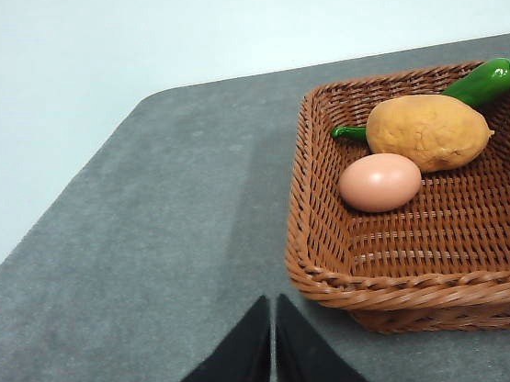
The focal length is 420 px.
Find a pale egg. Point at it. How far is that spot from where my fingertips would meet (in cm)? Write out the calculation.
Where the fingertips would meet: pixel (276, 307), depth ≈ 12.3 cm
Pale egg: pixel (379, 181), depth ≈ 29.7 cm
Forward = object depth - fingertip depth = 29.7 - 12.3 = 17.4 cm
Right of the fingertips ≈ 7.4 cm
Down from the fingertips ≈ -4.8 cm
Distance = √(forward² + right² + down²) = √(17.4² + 7.4² + (-4.8)²) = 19.5 cm
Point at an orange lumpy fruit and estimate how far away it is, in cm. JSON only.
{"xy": [429, 132], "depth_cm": 31.4}
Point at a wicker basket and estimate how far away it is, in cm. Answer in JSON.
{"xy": [404, 280], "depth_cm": 19.1}
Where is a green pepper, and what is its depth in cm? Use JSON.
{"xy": [482, 81], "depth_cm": 35.3}
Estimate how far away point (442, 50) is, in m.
0.647
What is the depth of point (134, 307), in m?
0.297
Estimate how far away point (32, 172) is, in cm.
78.0
